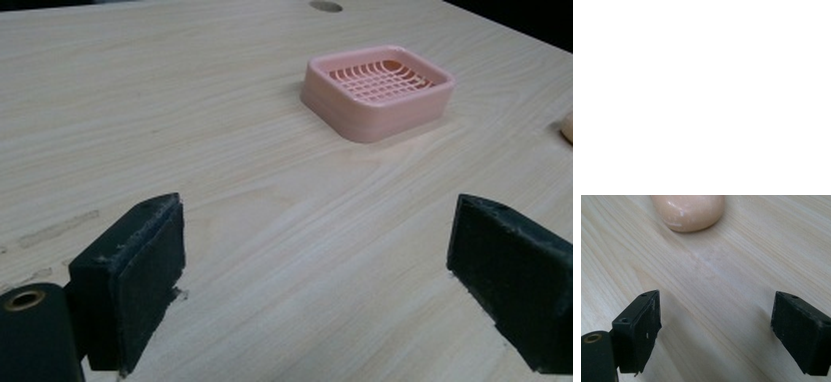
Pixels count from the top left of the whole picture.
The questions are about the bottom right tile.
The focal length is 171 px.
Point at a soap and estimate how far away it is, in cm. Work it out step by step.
Location: (690, 210)
Edge pixels: (659, 213), (721, 213)
Apparent span = 721 - 659 = 62 px
Physical span ≈ 4.6 cm
Distance = focal length × physical span / apparent span = 171 × 4.6 / 62 = 12.7 cm
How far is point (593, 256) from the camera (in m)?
0.131
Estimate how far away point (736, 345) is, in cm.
10.4
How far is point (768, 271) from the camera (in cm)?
12.1
